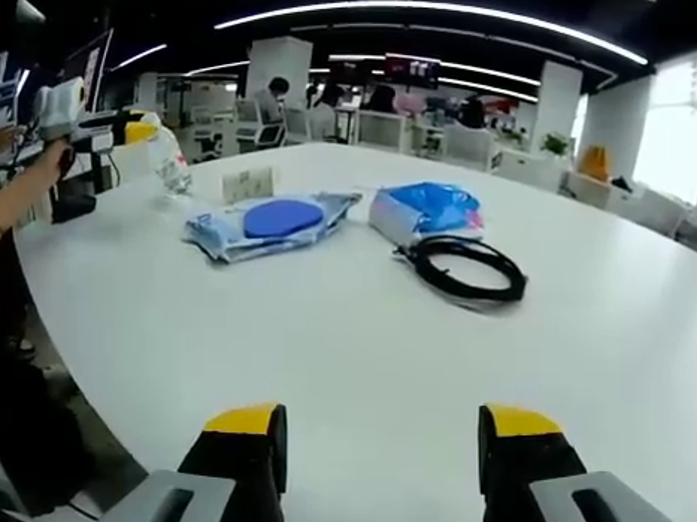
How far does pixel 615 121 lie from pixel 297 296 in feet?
20.13

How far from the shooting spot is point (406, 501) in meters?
0.12

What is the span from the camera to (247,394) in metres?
0.18

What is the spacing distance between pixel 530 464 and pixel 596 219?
3.132ft

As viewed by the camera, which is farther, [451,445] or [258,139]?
[258,139]

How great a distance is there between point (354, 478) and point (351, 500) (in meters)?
0.01

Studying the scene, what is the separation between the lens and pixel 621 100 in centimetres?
333.5

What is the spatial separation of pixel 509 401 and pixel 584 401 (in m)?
0.07

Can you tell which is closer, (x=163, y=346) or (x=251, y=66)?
(x=163, y=346)

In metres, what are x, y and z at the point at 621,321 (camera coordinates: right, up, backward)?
(0.324, -0.071, -0.267)

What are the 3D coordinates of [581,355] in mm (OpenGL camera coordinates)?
(208, -85, -219)

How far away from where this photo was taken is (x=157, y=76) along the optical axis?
4617mm

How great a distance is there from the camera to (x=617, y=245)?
0.53m

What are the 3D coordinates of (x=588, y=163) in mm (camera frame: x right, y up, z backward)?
(2599, 1107, -2604)

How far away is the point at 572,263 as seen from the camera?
40.4 centimetres

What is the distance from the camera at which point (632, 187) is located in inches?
113.26

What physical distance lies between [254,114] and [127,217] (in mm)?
3540

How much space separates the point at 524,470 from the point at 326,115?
11.184 feet

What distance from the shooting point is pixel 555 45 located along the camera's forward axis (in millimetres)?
3597

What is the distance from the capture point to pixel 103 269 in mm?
278

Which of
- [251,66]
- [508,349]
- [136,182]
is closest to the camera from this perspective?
[508,349]

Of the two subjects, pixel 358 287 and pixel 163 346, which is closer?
pixel 163 346

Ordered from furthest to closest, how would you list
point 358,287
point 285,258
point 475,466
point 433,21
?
point 433,21
point 285,258
point 358,287
point 475,466
